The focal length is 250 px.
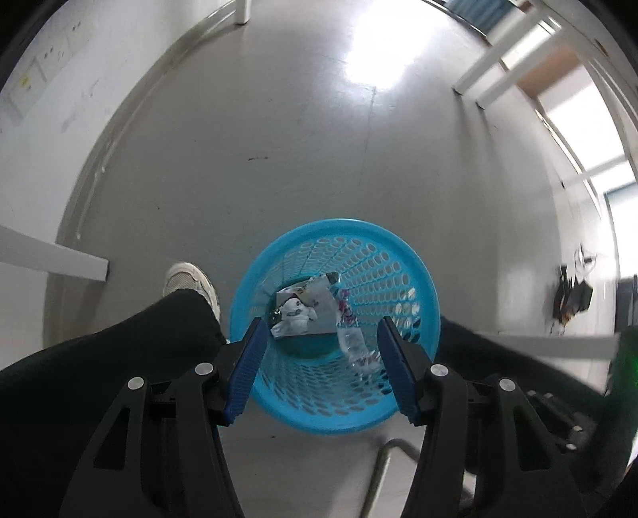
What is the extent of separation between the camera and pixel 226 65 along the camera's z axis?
56.0cm

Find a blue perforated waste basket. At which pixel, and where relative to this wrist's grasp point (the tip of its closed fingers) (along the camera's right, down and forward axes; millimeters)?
(415, 263), offset (124, -35, 176)

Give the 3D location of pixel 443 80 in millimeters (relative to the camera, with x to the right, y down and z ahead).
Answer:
(570, -858, 797)

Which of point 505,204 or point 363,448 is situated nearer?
point 363,448

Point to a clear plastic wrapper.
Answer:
(353, 339)

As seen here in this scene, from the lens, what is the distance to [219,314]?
0.459 m

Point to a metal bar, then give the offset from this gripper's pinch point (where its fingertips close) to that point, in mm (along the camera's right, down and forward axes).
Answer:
(383,458), offset (163, 478, 347)

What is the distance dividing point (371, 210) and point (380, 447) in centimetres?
61.7

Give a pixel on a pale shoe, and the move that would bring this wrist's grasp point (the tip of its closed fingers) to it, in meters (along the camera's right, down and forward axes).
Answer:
[191, 279], offset (-0.242, -0.006, 0.282)

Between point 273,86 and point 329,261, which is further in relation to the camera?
point 273,86

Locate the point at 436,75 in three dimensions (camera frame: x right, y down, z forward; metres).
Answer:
(0.530, -0.872, 0.789)

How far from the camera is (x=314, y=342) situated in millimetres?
500

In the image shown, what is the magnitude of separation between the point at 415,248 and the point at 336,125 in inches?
15.70

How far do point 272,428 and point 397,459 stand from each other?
1.171 feet

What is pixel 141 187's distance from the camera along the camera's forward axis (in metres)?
0.460

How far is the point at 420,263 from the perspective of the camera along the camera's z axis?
1.002 ft

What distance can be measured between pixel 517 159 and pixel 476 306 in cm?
85.0

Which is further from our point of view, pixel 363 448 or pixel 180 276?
pixel 363 448

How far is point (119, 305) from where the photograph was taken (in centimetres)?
41.0

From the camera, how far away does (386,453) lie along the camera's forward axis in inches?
18.78

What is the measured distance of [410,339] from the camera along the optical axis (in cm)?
33.5
